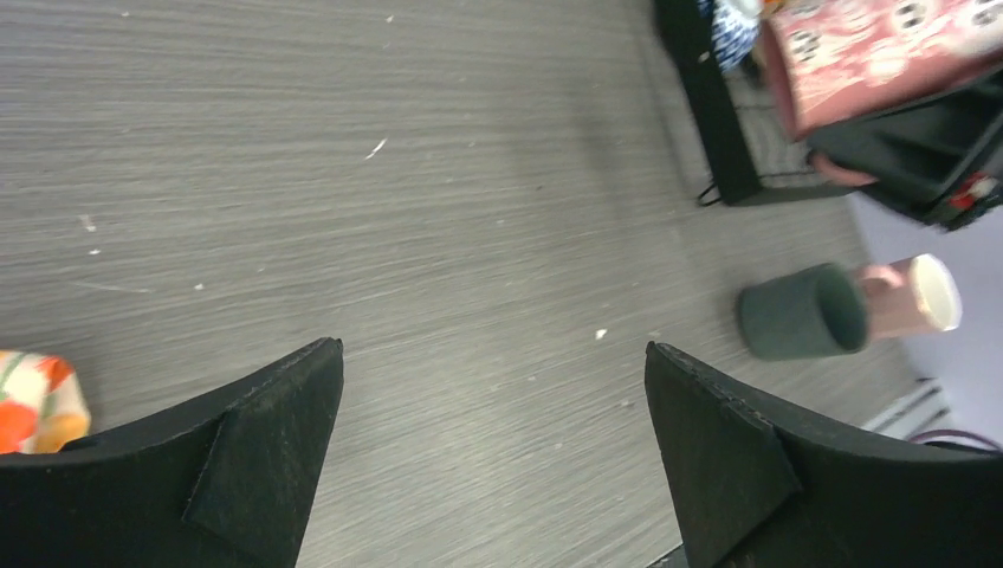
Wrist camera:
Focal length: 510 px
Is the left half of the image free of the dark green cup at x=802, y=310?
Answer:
Yes
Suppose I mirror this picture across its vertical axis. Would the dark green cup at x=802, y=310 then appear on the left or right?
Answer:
Left
